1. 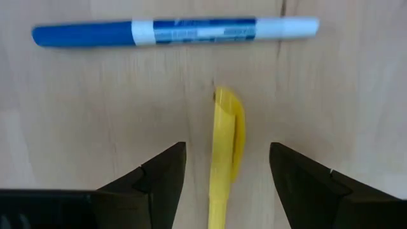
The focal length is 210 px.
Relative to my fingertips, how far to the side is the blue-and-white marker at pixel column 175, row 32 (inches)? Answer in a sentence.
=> The off-center distance of the blue-and-white marker at pixel column 175, row 32 from the gripper centerline is 0.9 inches to the left.
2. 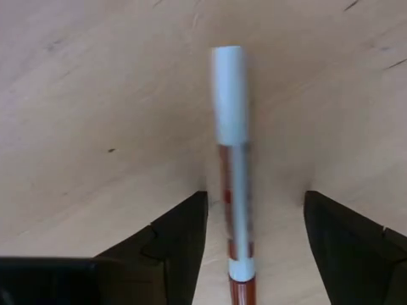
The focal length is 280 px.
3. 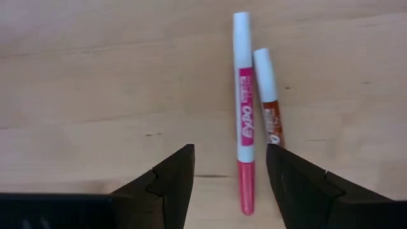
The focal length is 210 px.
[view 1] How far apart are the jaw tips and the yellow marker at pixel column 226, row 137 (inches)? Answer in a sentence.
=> Distance from the claw tips to the yellow marker at pixel column 226, row 137 is estimated at 0.4 inches.
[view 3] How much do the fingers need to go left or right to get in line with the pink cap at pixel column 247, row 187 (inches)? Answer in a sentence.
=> The lateral move that lines the hand up with the pink cap at pixel column 247, row 187 is 0.7 inches to the right.
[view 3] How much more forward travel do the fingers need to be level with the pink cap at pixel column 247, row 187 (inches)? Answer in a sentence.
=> Measured along the approach axis, the fingertips are short of the pink cap at pixel column 247, row 187 by 0.7 inches.
